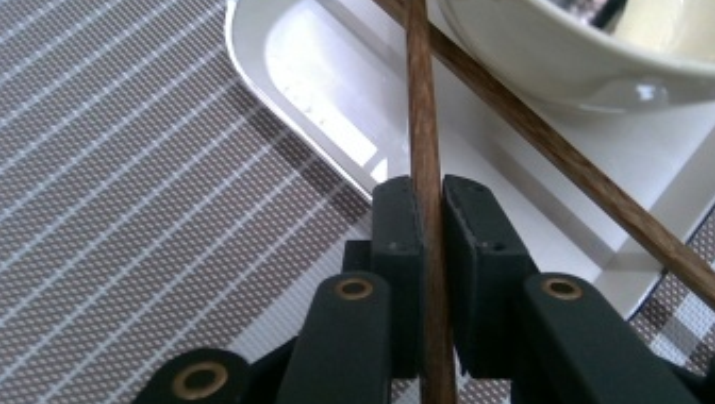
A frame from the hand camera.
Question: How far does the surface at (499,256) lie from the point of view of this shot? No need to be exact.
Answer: Roughly 76 millimetres

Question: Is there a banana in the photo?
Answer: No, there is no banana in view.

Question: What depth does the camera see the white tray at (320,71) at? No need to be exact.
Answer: Roughly 155 millimetres

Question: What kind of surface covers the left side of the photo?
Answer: It is a woven grey-brown surface with pale stripes.

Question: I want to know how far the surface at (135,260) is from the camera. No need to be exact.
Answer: Roughly 143 millimetres

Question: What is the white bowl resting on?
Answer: A white tray

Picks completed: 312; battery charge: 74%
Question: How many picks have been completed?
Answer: 312 picks

